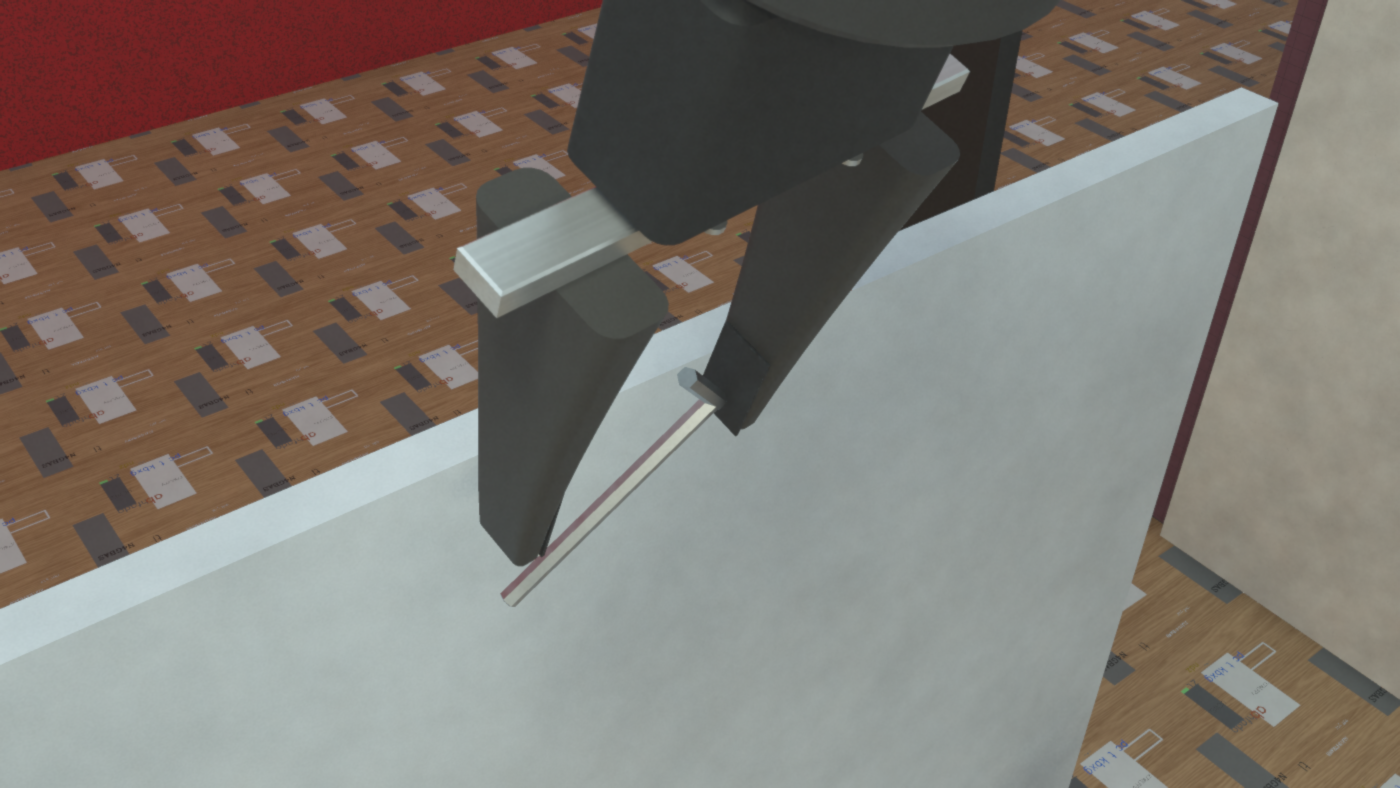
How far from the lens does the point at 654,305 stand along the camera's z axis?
221 mm

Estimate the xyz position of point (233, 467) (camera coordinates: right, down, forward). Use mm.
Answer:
(-613, 97, 1828)

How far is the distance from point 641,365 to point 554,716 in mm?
149

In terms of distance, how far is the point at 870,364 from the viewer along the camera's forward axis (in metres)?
0.541

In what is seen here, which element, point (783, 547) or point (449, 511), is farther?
point (783, 547)

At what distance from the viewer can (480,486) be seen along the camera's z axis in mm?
285

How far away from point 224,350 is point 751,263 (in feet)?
6.130

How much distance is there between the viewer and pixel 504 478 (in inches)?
10.70

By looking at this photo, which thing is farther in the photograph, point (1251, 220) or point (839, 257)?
point (1251, 220)

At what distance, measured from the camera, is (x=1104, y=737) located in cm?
151.5

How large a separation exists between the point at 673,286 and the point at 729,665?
5.357ft

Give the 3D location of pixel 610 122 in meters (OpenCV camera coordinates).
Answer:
(-0.014, -0.041, 0.210)

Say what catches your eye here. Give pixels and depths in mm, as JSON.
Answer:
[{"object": "hex key", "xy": [623, 485], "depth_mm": 325}]

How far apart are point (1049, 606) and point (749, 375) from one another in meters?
0.507

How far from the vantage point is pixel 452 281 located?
86.25 inches

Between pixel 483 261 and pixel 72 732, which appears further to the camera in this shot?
pixel 72 732

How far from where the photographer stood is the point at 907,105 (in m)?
0.240

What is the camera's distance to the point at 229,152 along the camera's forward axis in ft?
8.212
